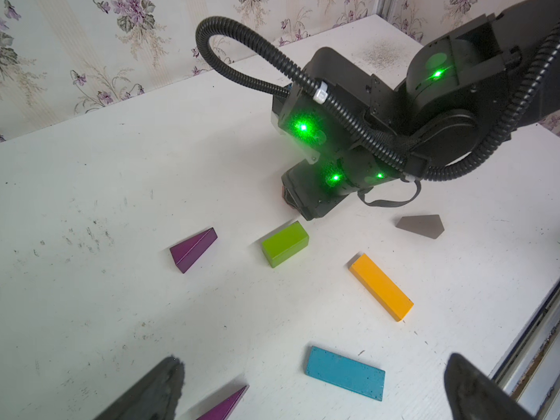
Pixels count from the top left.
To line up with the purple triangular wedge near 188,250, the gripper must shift left.
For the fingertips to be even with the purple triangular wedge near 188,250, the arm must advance 22.6cm.
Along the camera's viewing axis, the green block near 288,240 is 36.4cm out.
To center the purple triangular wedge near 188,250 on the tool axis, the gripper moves 16.1cm left and 10.1cm down.
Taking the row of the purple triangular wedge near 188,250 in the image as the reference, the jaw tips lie below it.
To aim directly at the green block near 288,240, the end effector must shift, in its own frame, down.
